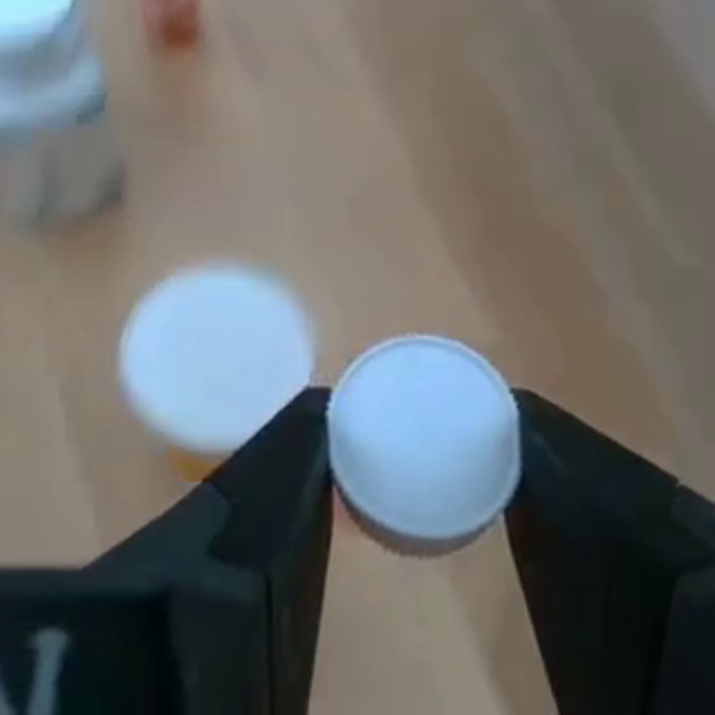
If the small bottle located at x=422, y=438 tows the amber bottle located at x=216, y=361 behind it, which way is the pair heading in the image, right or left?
right

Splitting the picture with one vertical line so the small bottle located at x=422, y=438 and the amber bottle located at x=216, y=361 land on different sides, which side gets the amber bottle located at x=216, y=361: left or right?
left

